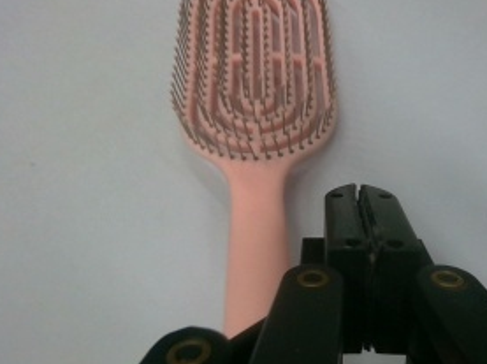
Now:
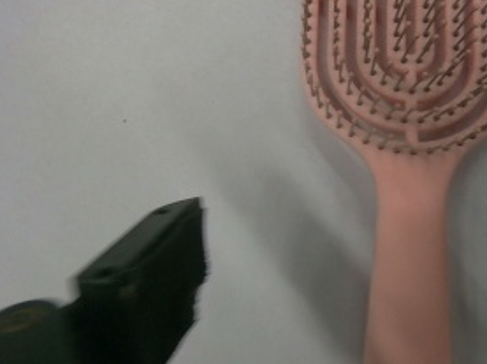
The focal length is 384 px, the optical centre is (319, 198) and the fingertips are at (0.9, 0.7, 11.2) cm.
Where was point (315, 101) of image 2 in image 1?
[187, 135]
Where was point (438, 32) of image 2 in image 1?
[276, 86]
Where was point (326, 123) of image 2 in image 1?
[194, 148]
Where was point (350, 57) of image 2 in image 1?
[214, 104]
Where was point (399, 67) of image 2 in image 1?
[248, 107]
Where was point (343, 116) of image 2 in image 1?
[207, 142]
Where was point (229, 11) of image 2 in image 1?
[128, 84]
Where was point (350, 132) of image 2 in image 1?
[210, 150]
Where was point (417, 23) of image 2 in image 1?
[261, 82]
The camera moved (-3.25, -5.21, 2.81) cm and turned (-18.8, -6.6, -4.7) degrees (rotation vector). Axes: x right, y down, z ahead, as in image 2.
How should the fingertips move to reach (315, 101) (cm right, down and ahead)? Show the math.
Match in image 1: (187, 135)
Lens distortion: small
Without the rotation = (187, 135) rotated by (18.8, 6.6, 4.7) degrees = (234, -13)
Parallax in y = -13 - 101 = -114 px
Pixels from centre = -13 - 198 = -211 px
Depth = (focal length · move down - pixels from centre · move ahead) / parallax = (384 · (-5.21) - (-211) · 2.81) / (-114) = (-2000.64 - (-592.91)) / (-114) = -1407.73 / (-114) = 12.3 cm
Right of the camera = (x - centre x) · depth / focal length = (315 - 319) · 12.3 / 384 = -0.1 cm
Down from the camera = (y - centre y) · depth / focal length = (101 - 198) · 12.3 / 384 = -3.1 cm
Offset = (right, down, depth) - fingertips = (-0.1, -3.1, 12.3) - (0.9, 0.7, 11.2) = (-1.0, -3.8, 1.1) cm
Would the fingertips close on that exact spot? no
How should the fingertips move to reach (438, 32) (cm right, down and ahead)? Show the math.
Match in image 1: (276, 86)
Lens distortion: small
Without the rotation = (276, 86) rotated by (18.8, 6.6, 4.7) degrees = (334, -72)
Parallax in x = 334 - 438 = -104 px
Pixels from centre = 334 - 319 = 15 px
Depth = (focal length · move right - pixels from centre · move ahead) / parallax = (384 · (-3.25) - 15 · 2.81) / (-104) = (-1248 - 42.15) / (-104) = -1290.15 / (-104) = 12.4 cm
Right of the camera = (x - centre x) · depth / focal length = (438 - 319) · 12.4 / 384 = 3.8 cm
Down from the camera = (y - centre y) · depth / focal length = (32 - 198) · 12.4 / 384 = -5.4 cm
Offset = (right, down, depth) - fingertips = (3.8, -5.4, 12.4) - (0.9, 0.7, 11.2) = (2.9, -6.1, 1.2) cm
Would the fingertips close on that exact spot? no
